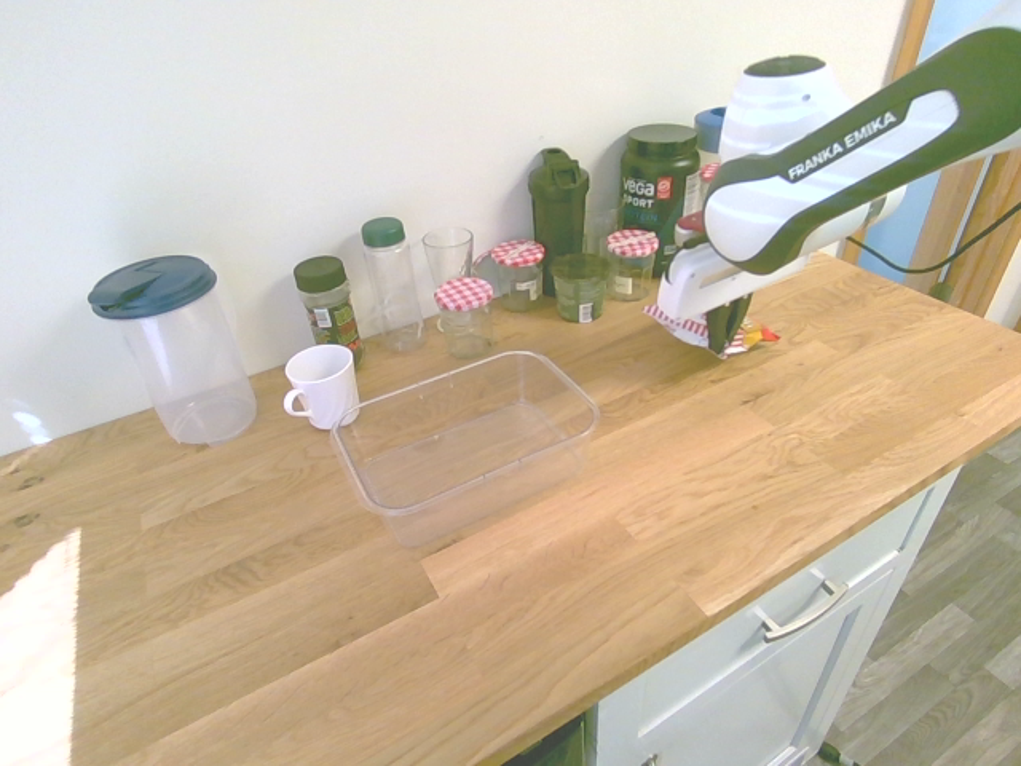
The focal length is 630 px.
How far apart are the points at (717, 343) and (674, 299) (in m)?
0.143
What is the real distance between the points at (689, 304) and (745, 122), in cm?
18.9
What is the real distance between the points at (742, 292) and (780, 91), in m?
0.231
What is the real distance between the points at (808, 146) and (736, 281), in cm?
26.1
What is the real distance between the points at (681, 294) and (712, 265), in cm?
4.2
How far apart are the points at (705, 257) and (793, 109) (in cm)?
16.1
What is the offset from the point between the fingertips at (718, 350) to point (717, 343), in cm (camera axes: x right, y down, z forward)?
-0.9, -0.7, -2.0
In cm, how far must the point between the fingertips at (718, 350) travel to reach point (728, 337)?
3.3
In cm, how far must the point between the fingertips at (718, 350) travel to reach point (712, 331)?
3.8
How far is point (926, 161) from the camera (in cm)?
38.6
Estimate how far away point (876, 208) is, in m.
0.519
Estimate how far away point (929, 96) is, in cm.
37.2
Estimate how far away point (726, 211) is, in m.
0.509
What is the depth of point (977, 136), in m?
0.362
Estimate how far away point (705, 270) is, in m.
0.658
